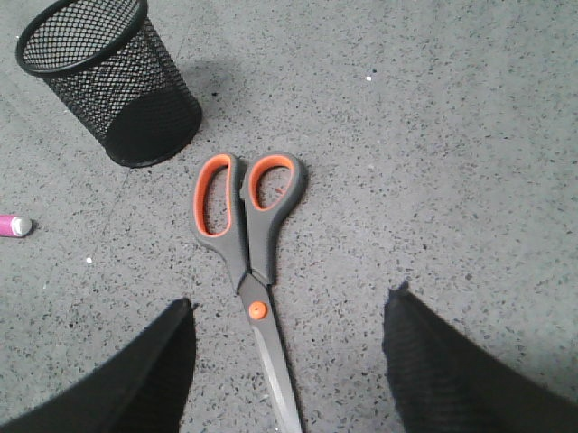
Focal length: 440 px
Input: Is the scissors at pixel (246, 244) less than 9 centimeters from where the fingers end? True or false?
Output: False
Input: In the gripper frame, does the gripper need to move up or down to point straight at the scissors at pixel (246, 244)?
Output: Down
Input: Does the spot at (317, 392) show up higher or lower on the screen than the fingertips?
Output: Lower
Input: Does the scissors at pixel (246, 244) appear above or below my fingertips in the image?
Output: Above
